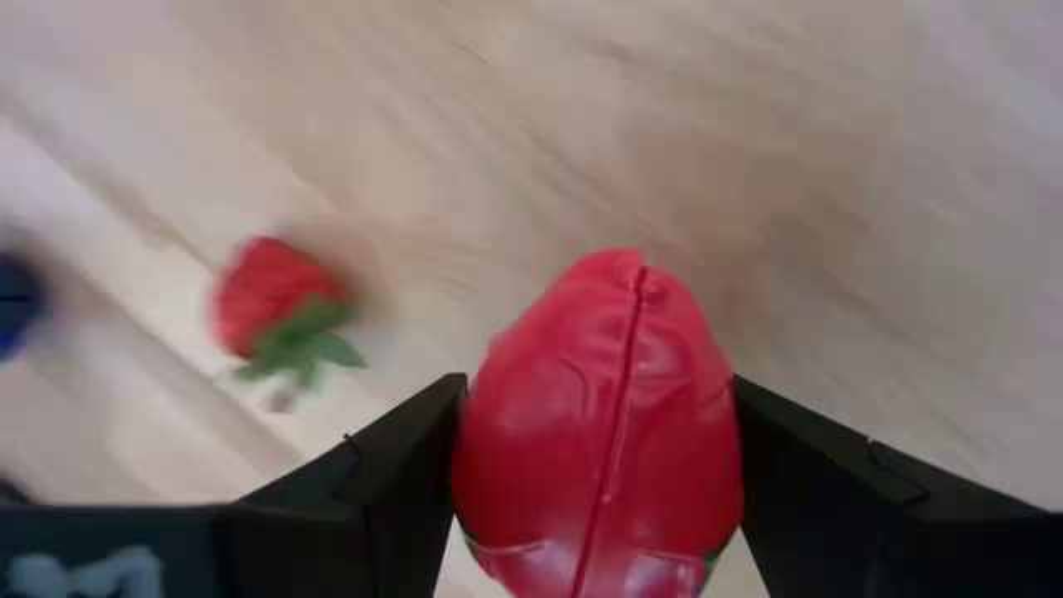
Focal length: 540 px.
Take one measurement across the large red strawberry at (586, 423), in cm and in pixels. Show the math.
True size ≈ 4.1 cm
Opposite edges: (459, 423), (738, 423)
Size in pixels = 738 - 459 = 279 px
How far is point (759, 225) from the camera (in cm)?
10.9
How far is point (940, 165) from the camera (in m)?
0.094
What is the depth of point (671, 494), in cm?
6.9
